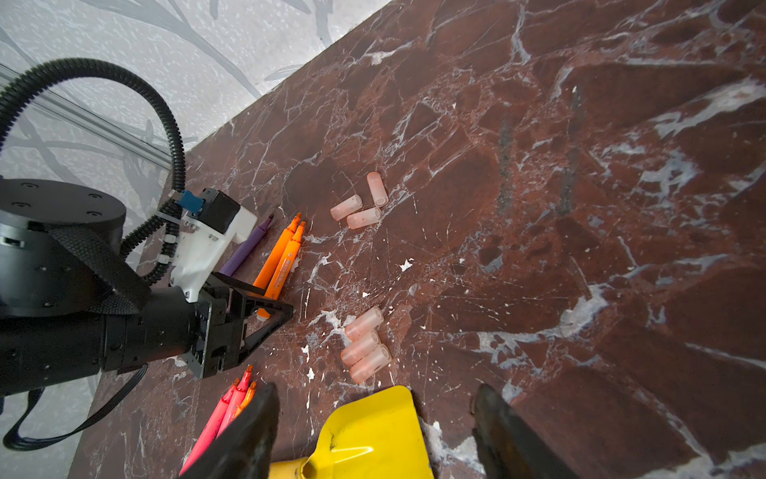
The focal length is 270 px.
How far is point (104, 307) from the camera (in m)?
0.18
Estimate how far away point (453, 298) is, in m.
0.22
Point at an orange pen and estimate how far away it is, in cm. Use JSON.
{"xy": [267, 272], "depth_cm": 34.8}
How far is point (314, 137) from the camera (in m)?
0.41
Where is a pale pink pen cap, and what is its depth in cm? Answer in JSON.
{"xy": [373, 177], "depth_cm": 29.7}
